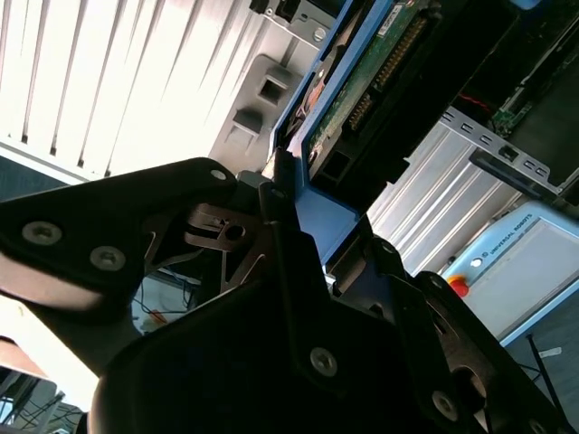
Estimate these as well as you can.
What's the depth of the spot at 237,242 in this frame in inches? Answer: 4.4 in
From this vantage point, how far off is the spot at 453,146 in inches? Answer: 19.7 in
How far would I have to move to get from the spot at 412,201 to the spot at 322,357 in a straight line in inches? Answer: 20.3 in
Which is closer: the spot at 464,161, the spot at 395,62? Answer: the spot at 395,62
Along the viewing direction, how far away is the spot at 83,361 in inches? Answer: 2.4 in
